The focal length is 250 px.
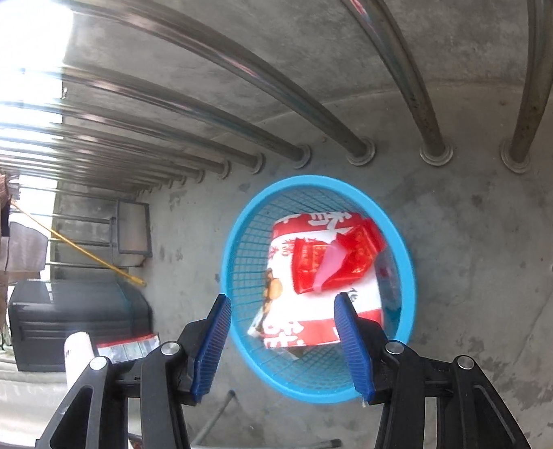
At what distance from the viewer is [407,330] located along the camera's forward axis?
0.540 feet

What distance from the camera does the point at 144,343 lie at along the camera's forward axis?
87.6 centimetres

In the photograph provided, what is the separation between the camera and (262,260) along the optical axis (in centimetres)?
34.5

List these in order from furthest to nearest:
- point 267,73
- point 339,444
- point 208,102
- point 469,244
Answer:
point 208,102 > point 339,444 > point 469,244 > point 267,73

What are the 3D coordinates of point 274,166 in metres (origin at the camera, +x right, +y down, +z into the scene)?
(-0.005, -0.137, 0.576)

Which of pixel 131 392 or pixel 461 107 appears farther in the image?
pixel 461 107

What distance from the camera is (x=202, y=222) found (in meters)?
0.766

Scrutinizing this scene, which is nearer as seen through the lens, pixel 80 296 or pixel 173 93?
pixel 173 93

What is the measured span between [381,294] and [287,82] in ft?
0.833

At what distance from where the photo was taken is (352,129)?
44.1 centimetres

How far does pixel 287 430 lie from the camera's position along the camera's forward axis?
1.451 feet

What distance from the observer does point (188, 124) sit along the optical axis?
25.19 inches

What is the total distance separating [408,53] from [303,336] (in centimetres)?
28.1

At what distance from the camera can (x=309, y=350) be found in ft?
0.942

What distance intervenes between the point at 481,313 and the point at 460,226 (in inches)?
5.33

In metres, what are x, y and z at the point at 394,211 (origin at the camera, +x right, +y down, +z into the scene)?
(0.192, -0.022, 0.374)

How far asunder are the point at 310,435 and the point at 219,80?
0.781 meters

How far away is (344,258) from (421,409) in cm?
20.7

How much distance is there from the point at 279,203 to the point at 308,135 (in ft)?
0.936

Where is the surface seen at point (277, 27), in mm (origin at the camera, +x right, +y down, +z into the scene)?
(0, -286, 278)

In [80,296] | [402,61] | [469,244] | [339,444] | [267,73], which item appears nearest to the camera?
[402,61]

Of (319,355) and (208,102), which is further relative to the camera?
(208,102)

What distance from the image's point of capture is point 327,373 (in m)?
0.245
